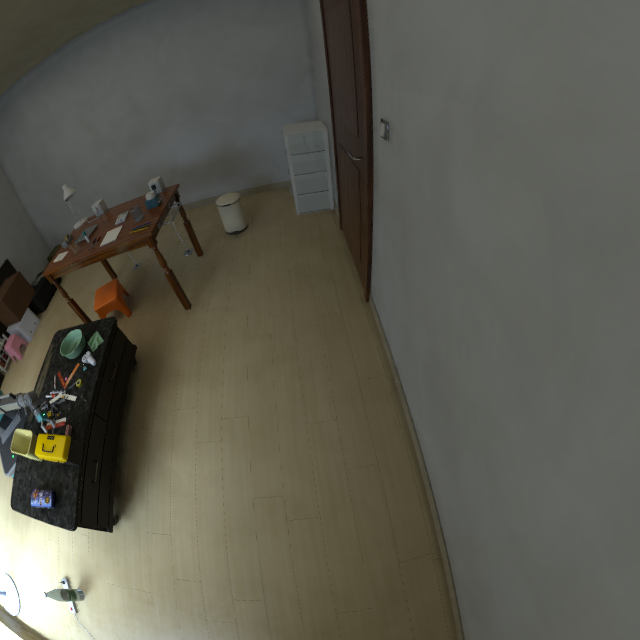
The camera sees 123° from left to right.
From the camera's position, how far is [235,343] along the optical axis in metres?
1.97

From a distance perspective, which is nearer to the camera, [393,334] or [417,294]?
[417,294]

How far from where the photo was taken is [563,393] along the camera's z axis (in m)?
0.39

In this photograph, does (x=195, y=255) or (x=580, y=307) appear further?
(x=195, y=255)

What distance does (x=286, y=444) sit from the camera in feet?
4.93

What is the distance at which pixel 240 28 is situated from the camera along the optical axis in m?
1.85

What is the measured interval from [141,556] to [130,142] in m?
3.87

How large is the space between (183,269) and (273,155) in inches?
66.54

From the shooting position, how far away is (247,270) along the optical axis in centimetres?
244.4

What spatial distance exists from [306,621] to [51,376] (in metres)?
2.08

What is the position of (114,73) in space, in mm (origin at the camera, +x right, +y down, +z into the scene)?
(-2194, -2632, 1829)

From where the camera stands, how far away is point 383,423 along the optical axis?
5.009ft

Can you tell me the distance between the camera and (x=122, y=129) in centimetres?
236.4

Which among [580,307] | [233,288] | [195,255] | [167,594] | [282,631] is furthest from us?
[195,255]

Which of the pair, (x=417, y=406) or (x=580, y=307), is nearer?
(x=580, y=307)

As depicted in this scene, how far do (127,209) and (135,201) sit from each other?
0.13 metres

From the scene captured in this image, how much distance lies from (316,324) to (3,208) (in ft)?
14.79

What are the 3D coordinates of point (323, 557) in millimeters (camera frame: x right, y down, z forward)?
(17, 1134, 1102)

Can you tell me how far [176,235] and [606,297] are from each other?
3523 millimetres

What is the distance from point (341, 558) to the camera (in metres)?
1.09

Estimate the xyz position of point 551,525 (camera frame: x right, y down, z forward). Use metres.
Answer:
(0.487, 0.432, 0.380)

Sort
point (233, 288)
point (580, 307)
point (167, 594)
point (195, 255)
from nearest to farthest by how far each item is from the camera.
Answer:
point (580, 307) < point (167, 594) < point (233, 288) < point (195, 255)

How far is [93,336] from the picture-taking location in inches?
61.03
